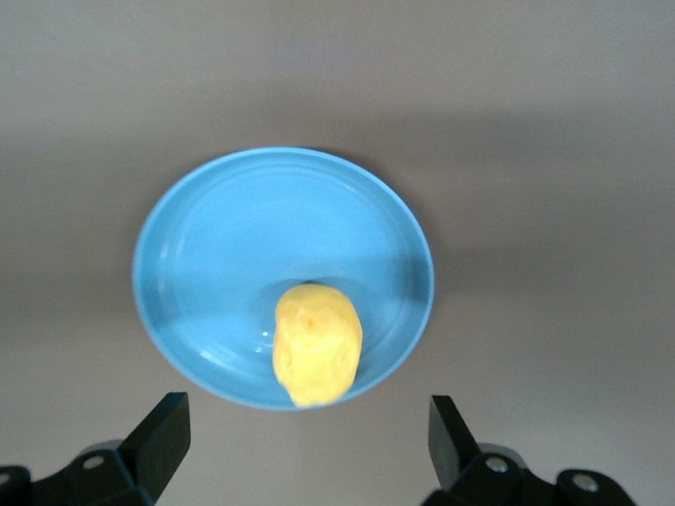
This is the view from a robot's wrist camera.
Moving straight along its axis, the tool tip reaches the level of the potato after 99mm.
